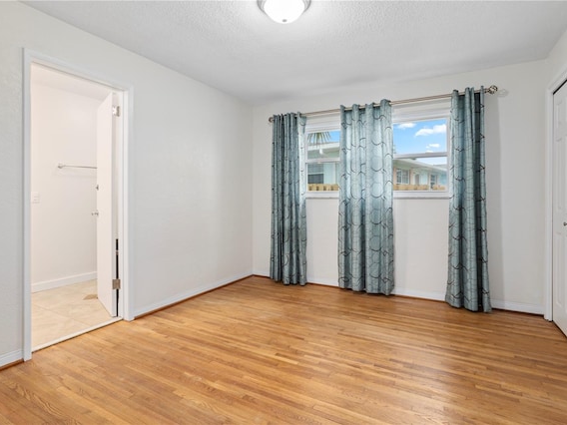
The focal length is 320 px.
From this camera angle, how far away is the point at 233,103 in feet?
14.0

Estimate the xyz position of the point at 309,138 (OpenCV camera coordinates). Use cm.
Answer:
(36, -102, 435)

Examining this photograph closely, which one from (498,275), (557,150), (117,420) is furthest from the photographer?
(498,275)

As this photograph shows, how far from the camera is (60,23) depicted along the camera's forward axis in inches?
93.7

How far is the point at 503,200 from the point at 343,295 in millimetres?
1965

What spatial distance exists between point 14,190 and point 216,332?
181 cm

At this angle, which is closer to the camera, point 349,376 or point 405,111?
point 349,376

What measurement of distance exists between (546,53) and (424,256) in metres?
2.24

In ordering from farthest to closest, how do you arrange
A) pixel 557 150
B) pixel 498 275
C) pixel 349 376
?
pixel 498 275
pixel 557 150
pixel 349 376

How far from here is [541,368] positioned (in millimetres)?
2111

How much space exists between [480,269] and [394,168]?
1.41m

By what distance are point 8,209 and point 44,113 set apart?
2.42 metres

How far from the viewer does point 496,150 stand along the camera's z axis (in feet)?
10.7

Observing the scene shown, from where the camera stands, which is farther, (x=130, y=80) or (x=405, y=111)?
(x=405, y=111)

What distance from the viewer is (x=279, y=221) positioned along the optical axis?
4.33 m

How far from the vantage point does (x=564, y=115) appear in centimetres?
261

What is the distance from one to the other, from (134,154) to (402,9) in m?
2.52

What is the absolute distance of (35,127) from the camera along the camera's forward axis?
12.6ft

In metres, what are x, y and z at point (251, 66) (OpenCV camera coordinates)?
(-0.33, -1.51, 3.25)

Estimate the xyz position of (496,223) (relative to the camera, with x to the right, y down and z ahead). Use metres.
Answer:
(2.20, 0.12, 3.29)

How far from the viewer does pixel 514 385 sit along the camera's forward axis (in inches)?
75.3

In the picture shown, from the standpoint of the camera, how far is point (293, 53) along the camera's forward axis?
2.94 metres

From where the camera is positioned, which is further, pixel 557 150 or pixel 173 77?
pixel 173 77
